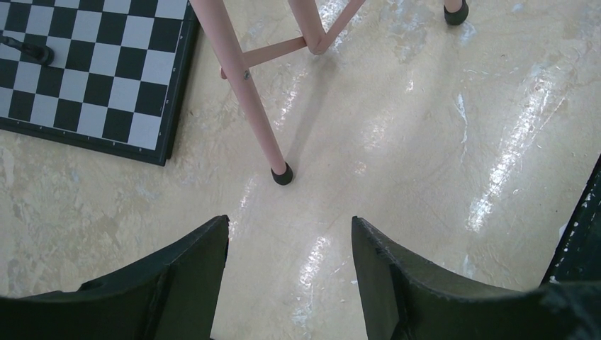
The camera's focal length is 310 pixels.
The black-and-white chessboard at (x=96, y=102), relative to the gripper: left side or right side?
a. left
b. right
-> a
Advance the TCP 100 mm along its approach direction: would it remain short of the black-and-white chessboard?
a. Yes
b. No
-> a
